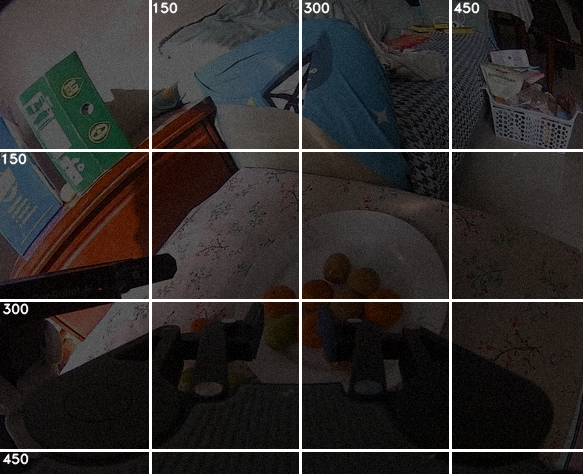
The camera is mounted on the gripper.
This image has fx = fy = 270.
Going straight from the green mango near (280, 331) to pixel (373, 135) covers 23.5 cm.
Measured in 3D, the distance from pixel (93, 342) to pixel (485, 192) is 109.3 cm.
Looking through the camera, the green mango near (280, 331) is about 22.5 cm away.
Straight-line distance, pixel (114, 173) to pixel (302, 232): 29.9 cm.
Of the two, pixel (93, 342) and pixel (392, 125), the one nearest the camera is pixel (392, 125).
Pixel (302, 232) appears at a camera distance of 31.5 cm.
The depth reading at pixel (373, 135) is 28.6 cm.
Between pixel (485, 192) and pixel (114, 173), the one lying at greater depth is pixel (485, 192).
